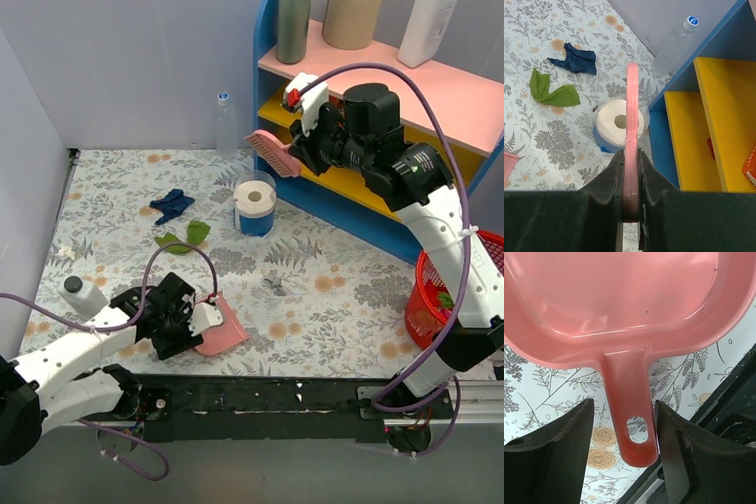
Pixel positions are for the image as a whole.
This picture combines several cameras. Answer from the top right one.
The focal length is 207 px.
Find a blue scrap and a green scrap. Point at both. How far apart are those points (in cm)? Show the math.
Blue scrap: at (577, 59), depth ≈ 58.4 cm
Green scrap: at (552, 92), depth ≈ 53.9 cm
Gap in the image plane ≈ 11.4 cm
Depth gap = 58.4 - 53.9 = 4.5 cm
Total distance = √(gap in the image plane² + depth gap²) = √(11.4² + 4.5²) = 12.3 cm
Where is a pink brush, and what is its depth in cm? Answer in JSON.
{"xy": [632, 105], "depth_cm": 16.2}
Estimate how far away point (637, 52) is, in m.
0.674
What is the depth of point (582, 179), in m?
0.511
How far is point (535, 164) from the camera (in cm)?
49.2
